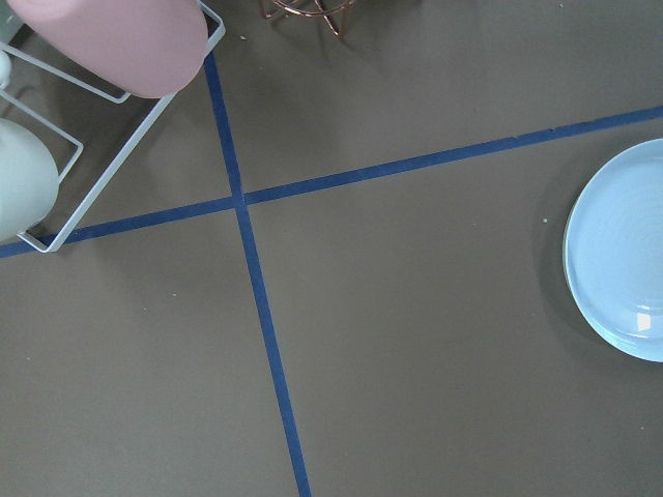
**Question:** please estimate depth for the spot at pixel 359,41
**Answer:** 0.388 m.

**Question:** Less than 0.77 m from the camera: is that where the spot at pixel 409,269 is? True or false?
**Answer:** True.

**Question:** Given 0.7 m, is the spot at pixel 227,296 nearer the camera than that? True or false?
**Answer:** True.

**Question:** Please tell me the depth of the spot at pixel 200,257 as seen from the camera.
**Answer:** 0.389 m.

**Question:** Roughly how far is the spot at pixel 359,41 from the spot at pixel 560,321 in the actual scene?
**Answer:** 0.286 m.

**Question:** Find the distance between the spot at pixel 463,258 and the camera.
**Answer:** 0.400 m.

